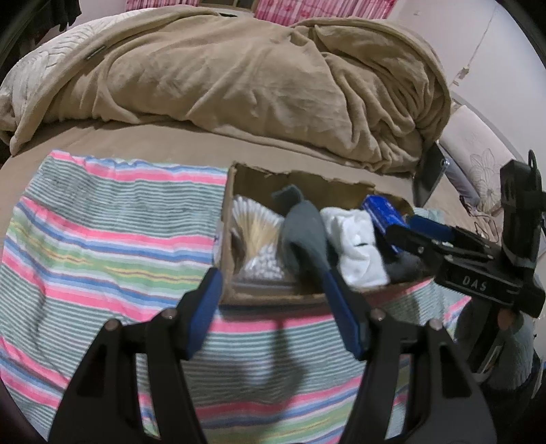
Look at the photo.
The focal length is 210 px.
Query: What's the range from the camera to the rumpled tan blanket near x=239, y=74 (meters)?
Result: About 0.295 m
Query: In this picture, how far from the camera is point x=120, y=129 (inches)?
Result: About 11.6 in
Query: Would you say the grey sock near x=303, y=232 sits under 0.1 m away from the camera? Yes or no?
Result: No
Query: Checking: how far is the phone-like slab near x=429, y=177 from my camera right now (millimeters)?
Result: About 465 mm
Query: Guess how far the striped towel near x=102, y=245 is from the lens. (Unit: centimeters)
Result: About 17.5 cm
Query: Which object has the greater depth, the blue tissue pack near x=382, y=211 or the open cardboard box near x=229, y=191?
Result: The blue tissue pack
